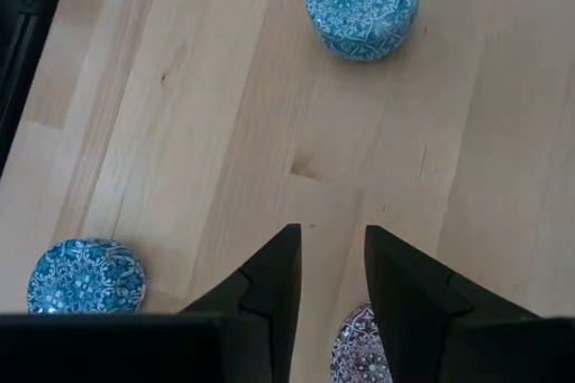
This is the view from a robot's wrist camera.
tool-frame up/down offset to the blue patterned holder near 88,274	Down 0.065 m.
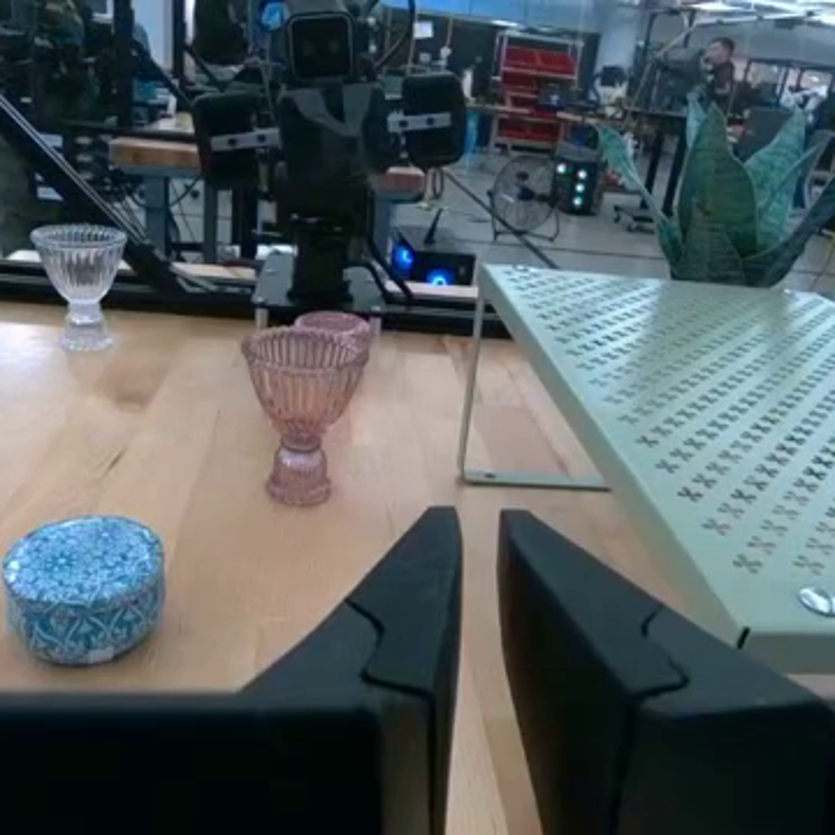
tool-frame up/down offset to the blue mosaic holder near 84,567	Down 0.101 m.
